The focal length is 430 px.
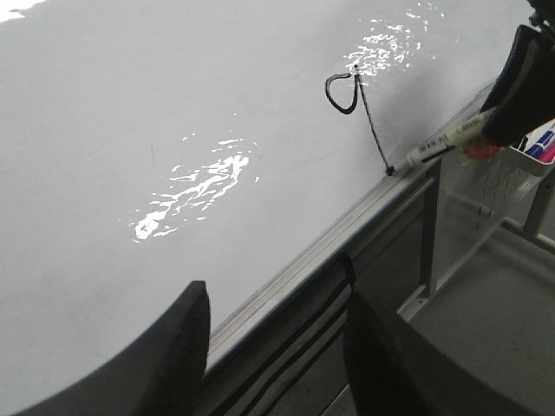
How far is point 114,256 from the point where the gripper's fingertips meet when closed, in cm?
18.9

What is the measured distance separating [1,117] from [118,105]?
0.065 metres

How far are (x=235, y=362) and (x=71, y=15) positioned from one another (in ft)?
1.011

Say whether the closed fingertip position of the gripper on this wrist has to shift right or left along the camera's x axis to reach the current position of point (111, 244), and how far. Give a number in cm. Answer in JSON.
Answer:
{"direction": "left", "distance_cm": 10.6}

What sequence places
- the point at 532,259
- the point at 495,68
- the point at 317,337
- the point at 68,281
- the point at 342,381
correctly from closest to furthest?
the point at 68,281
the point at 495,68
the point at 317,337
the point at 342,381
the point at 532,259

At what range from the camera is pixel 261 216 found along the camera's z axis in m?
0.321

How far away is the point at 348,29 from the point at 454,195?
319 millimetres

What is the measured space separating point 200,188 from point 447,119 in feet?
0.780

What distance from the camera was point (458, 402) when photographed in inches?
2.53

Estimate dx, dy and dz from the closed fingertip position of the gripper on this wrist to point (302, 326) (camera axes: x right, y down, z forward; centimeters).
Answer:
(2.5, 10.9, 33.2)

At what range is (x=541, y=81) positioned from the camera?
26.9cm

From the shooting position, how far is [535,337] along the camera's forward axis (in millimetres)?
1052

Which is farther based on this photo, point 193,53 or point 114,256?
point 193,53

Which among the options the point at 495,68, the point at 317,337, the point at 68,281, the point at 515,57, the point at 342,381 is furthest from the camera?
the point at 342,381

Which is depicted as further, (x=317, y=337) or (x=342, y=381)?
(x=342, y=381)

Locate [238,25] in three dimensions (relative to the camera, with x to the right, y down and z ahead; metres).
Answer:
(-0.030, -0.122, 0.317)

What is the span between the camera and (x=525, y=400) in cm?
96.5

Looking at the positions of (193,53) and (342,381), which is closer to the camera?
(193,53)

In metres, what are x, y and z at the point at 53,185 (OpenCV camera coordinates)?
(-0.136, -0.003, 0.262)

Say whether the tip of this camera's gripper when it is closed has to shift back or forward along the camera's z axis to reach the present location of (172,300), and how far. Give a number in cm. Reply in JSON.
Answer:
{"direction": "forward", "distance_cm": 17.4}

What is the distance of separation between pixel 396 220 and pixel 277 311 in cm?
23.7

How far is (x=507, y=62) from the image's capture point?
0.984 feet

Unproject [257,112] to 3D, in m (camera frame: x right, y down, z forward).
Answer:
(-0.016, -0.060, 0.324)

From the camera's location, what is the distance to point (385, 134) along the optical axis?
36.8 centimetres

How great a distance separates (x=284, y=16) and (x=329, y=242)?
0.590 feet

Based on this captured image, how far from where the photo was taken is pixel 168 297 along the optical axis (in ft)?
0.948

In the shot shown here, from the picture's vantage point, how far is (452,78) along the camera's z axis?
397mm
